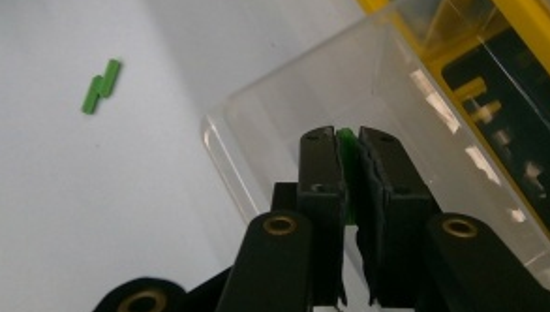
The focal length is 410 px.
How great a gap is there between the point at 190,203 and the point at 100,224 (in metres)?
0.055

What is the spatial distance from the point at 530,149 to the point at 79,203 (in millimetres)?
257

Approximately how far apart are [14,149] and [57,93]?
4.3 centimetres

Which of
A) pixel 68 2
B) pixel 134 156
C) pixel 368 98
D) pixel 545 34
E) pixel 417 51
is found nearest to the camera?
pixel 545 34

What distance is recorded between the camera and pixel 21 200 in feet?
0.856

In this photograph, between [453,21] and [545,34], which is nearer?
[545,34]

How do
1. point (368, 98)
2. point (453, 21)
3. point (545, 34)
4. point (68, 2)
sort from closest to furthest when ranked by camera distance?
point (545, 34), point (453, 21), point (368, 98), point (68, 2)

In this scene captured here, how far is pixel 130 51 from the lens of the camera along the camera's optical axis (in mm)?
273

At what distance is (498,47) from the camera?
0.218 m

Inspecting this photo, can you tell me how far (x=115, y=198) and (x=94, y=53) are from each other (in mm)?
100

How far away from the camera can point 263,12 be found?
0.868ft

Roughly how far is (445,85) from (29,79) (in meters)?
0.265

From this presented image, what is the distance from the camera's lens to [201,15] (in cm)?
27.1

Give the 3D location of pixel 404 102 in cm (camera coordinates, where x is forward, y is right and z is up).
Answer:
(22.8, 7.4, 3.1)

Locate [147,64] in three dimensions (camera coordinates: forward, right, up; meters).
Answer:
(0.269, -0.083, 0.060)

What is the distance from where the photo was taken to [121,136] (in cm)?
26.0

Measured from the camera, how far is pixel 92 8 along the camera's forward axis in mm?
286

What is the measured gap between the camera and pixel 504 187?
0.192 meters

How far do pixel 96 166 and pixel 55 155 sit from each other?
2.9 centimetres

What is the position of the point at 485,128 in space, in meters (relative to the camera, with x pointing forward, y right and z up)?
(0.211, 0.113, 0.015)

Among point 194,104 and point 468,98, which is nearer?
point 468,98

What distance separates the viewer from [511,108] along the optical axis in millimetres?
211

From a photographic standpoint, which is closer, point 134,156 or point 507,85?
point 507,85
